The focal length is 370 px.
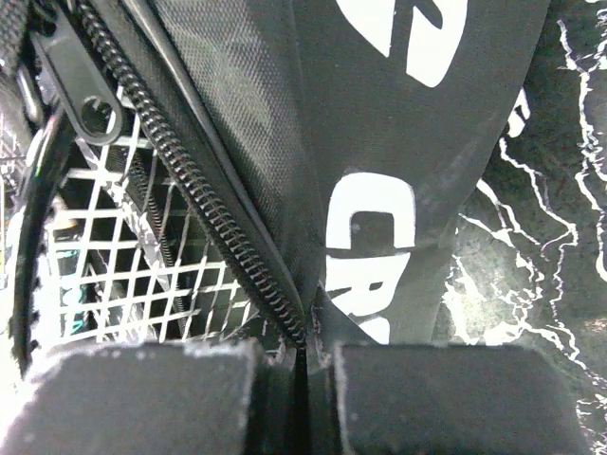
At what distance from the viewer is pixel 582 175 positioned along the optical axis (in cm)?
19.9

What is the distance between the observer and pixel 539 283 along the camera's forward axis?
0.749ft

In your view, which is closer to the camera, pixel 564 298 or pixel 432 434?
pixel 432 434

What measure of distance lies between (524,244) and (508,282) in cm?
2.8

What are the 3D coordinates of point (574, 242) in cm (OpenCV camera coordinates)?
(15.4, 0.6, 21.1)

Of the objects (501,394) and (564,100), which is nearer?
(501,394)

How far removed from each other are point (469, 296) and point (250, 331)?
0.690ft

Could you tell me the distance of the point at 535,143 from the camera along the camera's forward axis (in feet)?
0.675

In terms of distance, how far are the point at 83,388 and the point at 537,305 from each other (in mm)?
263

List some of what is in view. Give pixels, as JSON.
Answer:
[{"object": "bag", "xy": [417, 142]}, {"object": "racket", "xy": [114, 265]}]

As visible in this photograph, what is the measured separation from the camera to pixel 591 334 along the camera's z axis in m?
0.222

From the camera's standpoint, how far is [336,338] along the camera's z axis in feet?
0.266

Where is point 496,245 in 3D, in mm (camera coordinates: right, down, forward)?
(120, 9, 234)

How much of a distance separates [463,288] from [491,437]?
245 mm

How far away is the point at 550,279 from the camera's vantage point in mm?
224

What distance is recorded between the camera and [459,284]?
0.255m

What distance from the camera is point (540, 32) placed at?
7.29 inches

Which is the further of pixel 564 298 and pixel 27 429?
pixel 564 298
